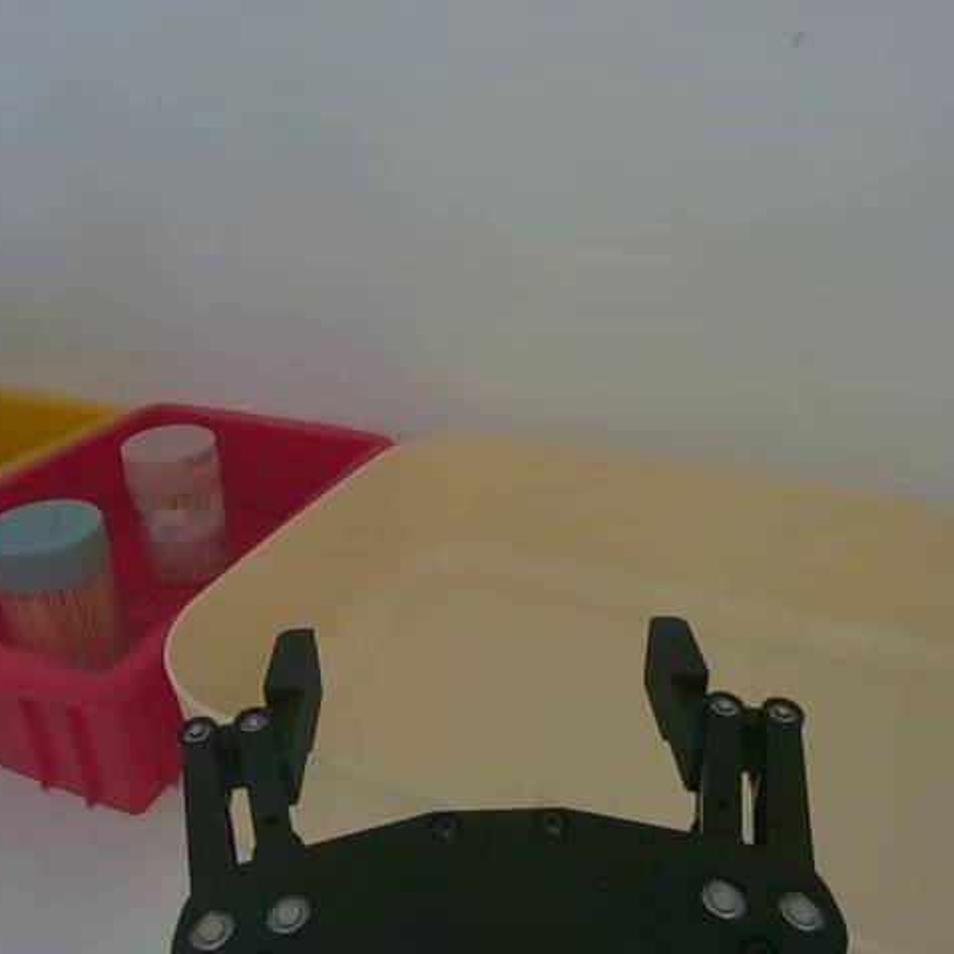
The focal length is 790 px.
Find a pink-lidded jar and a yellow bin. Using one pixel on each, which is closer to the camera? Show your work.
Pink-lidded jar: at (172, 463), depth ≈ 40.8 cm
Yellow bin: at (12, 427), depth ≈ 53.5 cm
Compare the depths: 40.8 < 53.5
Closer: pink-lidded jar
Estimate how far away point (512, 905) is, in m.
0.100
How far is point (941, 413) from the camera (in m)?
0.393
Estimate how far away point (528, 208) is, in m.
0.411
